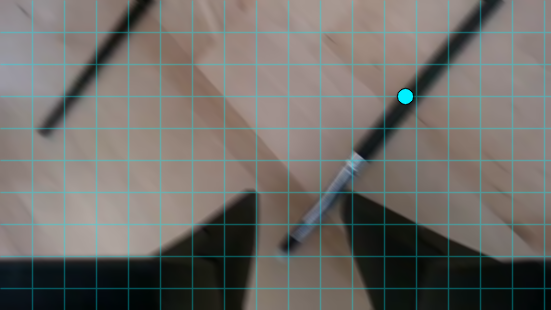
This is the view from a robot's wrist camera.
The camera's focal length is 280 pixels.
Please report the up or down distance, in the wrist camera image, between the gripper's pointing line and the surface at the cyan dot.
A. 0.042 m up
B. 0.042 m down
A. 0.042 m up
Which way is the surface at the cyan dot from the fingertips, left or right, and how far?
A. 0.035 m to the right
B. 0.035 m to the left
A. 0.035 m to the right
